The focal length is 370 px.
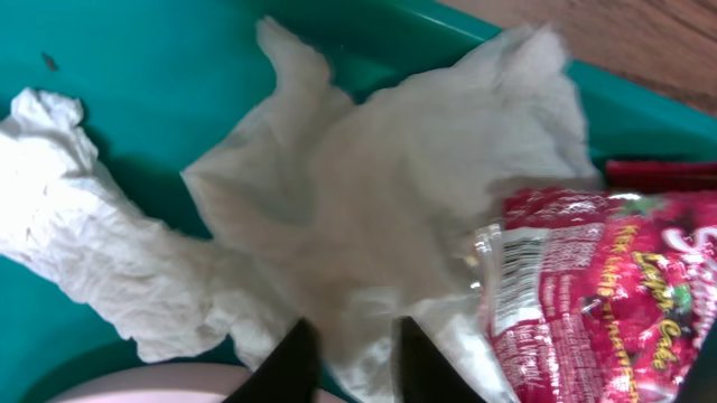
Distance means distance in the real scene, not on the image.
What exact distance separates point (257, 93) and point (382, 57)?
36 millimetres

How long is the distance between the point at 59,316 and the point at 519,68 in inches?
6.44

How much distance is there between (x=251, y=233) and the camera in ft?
0.299

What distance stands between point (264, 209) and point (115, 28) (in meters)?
0.063

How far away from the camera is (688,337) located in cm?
9.1

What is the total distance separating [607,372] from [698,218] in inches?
1.78

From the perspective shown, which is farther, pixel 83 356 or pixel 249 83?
pixel 83 356

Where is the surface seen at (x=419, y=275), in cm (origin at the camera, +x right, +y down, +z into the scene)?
(1.5, 1.8, 9.2)

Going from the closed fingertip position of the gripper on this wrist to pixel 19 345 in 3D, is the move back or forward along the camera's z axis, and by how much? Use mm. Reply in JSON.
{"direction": "forward", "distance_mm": 34}

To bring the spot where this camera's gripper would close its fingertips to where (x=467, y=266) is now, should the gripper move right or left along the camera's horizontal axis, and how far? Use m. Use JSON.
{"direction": "right", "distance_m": 0.028}

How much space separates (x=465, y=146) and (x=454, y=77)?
1.7 centimetres

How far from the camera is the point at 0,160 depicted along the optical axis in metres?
0.089

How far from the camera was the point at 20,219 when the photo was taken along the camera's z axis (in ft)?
0.302

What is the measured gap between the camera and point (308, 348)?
0.075 metres

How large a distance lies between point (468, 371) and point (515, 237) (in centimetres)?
3.8

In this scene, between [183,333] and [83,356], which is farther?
[83,356]

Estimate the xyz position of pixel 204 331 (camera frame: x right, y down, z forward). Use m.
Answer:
(-0.042, 0.035, 0.097)

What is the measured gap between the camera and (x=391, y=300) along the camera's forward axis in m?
0.091

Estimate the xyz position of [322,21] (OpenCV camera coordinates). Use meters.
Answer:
(-0.010, -0.046, 0.092)

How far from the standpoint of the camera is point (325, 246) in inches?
3.64

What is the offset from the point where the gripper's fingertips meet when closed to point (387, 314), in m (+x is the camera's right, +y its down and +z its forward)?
(0.008, -0.006, -0.004)

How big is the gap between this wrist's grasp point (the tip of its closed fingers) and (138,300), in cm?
5.9

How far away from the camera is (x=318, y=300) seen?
0.301 feet

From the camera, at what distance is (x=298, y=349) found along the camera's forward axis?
72 millimetres

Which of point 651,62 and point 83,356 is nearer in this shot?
point 651,62
